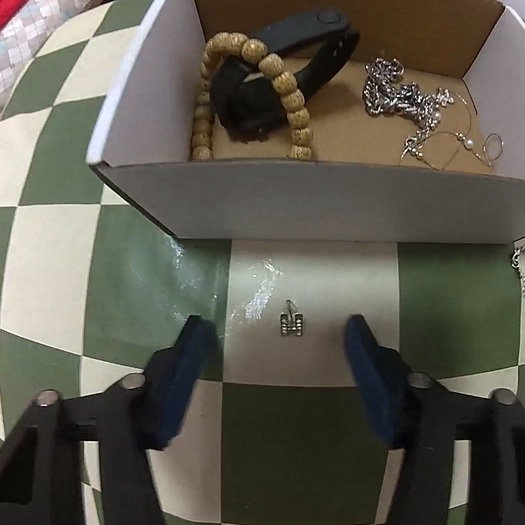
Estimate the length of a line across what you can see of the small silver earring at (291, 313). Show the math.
Real span ≈ 1.5 cm
Edges: (291, 301), (291, 335)
Span in pixels = 335 - 301 = 34 px
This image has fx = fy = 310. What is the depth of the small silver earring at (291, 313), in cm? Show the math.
Distance from the camera = focal length · real span / span in pixels = 310 · 1.5 / 34 = 13.7 cm
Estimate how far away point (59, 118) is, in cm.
16.4
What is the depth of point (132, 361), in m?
0.12
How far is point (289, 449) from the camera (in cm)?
11.2
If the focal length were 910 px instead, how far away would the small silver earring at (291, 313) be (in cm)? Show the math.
Distance from the camera = focal length · real span / span in pixels = 910 · 1.5 / 34 = 40.1 cm
